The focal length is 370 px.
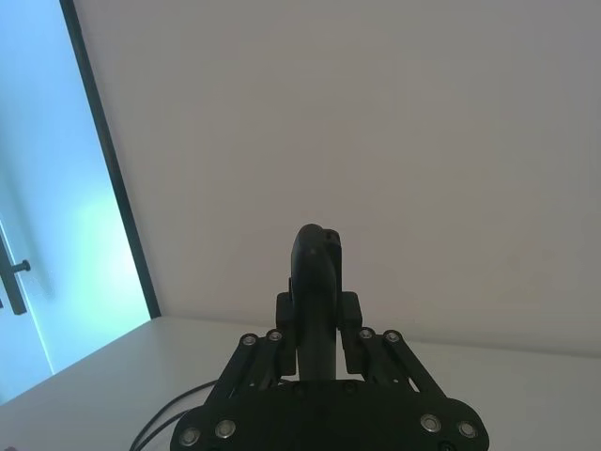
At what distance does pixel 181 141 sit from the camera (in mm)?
643

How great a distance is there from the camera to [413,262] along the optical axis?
49.4 centimetres

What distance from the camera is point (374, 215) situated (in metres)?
0.50

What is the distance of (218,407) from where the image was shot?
10.3 cm

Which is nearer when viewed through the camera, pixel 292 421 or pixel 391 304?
pixel 292 421

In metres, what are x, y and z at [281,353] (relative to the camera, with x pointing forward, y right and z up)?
(0.146, -0.008, -0.050)

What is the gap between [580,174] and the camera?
0.38m

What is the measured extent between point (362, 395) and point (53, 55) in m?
1.10

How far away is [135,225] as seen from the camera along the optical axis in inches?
30.34

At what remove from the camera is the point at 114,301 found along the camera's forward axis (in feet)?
3.40

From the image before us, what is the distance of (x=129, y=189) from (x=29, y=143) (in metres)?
0.53

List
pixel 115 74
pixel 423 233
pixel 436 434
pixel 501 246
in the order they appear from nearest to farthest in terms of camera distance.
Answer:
pixel 436 434 → pixel 501 246 → pixel 423 233 → pixel 115 74

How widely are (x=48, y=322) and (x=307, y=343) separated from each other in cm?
143.9

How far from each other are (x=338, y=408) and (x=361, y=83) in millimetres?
436

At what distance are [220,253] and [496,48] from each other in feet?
1.67

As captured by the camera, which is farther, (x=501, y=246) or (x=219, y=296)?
(x=219, y=296)

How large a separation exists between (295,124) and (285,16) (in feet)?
0.46

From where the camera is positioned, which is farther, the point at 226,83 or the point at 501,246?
the point at 226,83

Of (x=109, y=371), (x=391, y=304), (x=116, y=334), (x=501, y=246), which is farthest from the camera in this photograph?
(x=116, y=334)

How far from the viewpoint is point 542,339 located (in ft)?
1.44

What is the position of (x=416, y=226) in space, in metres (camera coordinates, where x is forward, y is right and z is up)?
(0.480, 0.149, -0.001)

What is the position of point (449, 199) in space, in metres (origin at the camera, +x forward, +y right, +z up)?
(0.450, 0.180, 0.032)

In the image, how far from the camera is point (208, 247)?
679mm
